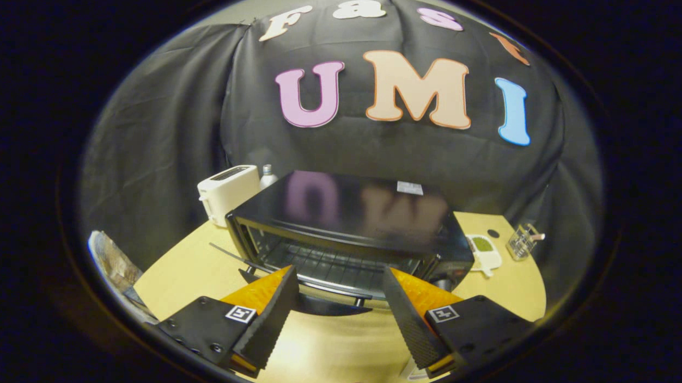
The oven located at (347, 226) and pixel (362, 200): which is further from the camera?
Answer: pixel (362, 200)
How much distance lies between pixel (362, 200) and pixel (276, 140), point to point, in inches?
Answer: 24.9
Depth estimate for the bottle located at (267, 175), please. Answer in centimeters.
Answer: 53.3
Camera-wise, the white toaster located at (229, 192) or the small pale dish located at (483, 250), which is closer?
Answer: small pale dish
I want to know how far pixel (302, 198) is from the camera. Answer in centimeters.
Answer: 29.0
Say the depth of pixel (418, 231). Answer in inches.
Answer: 8.1
